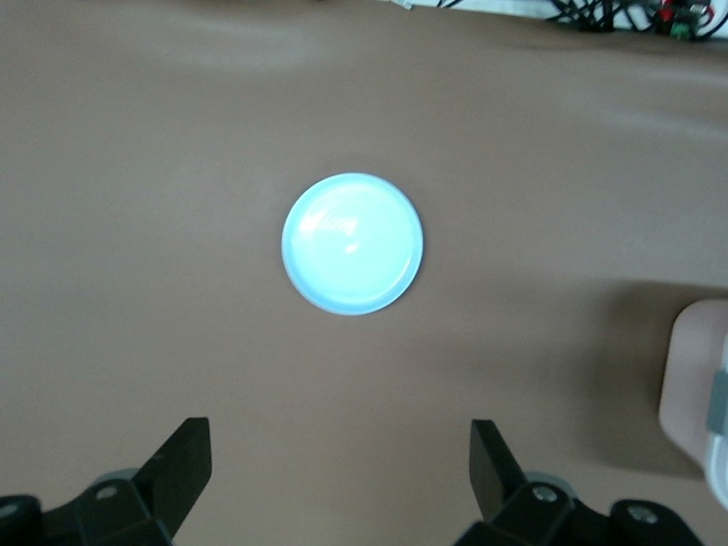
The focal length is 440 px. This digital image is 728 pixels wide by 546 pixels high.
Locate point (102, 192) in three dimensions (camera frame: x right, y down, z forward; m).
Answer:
(-0.375, -0.120, 0.619)

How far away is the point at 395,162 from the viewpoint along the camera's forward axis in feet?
1.932

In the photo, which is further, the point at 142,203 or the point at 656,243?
the point at 142,203

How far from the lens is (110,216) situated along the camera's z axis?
2.036 ft

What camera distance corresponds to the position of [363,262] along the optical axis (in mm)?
591

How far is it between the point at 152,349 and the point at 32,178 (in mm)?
300

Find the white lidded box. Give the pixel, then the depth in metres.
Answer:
[700,388], 0.487 metres

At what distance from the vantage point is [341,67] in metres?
0.586

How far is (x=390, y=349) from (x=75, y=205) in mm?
492

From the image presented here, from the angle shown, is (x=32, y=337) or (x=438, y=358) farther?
(x=32, y=337)

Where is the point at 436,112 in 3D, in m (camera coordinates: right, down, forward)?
(0.091, -0.219, 0.581)

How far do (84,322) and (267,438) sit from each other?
12.37 inches

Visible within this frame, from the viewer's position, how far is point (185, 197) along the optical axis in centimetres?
61.1

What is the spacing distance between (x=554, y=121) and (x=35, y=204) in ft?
2.391

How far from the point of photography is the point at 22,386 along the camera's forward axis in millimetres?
647

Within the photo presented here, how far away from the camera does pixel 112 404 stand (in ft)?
2.095

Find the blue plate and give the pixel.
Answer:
(354, 243)

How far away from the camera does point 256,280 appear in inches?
24.09
